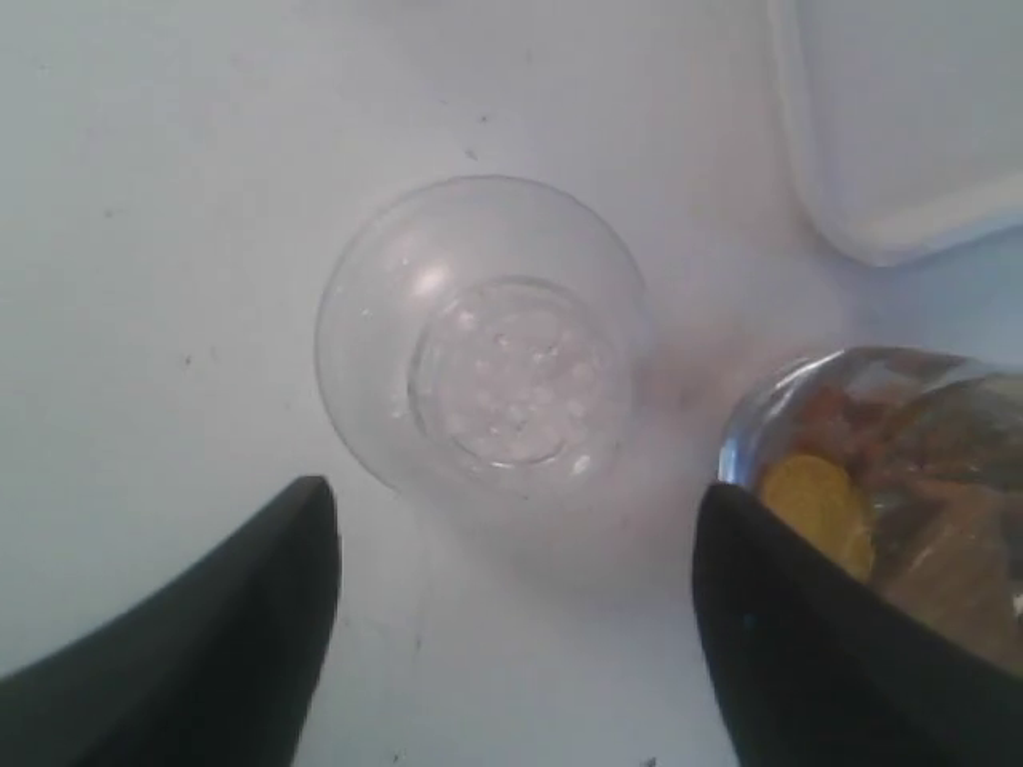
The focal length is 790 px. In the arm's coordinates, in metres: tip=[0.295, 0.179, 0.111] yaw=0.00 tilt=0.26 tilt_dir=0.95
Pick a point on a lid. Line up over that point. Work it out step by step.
Lid: at (488, 344)
Spot straight below the gripper: (453, 416)
Error right in the image ≈ 0.009 m
Error up in the image ≈ 0.020 m
Image right, in the arm's axes = (cos(yaw), sin(yaw)) = (cos(0.00), sin(0.00)) = (1.000, 0.000)
Image up, in the arm's axes = (-sin(yaw), cos(yaw)) = (0.000, 1.000)
Move = error right × image right + error up × image up = 0.009 × (1.000, 0.000) + 0.020 × (0.000, 1.000) = (0.009, 0.020) m
Target = tip + move = (0.295, 0.179) + (0.009, 0.020) = (0.304, 0.199) m
Length of the move = √(0.009² + 0.020²) = 0.022 m
Lined up already (within 0.02 m)? 0.022 ≥ 0.02, so no
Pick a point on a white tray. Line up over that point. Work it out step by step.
White tray: at (921, 128)
Spot straight below the gripper: (453, 416)
Error right in the image ≈ 0.132 m
Error up in the image ≈ 0.083 m
Image right, in the arm's axes = (cos(yaw), sin(yaw)) = (cos(0.00), sin(0.00)) = (1.000, 0.000)
Image up, in the arm's axes = (-sin(yaw), cos(yaw)) = (0.000, 1.000)
Move = error right × image right + error up × image up = 0.132 × (1.000, 0.000) + 0.083 × (0.000, 1.000) = (0.132, 0.083) m
Target = tip + move = (0.295, 0.179) + (0.132, 0.083) = (0.427, 0.262) m
Length of the move = √(0.132² + 0.083²) = 0.156 m
Lined up already (within 0.02 m)? 0.156 ≥ 0.02, so no
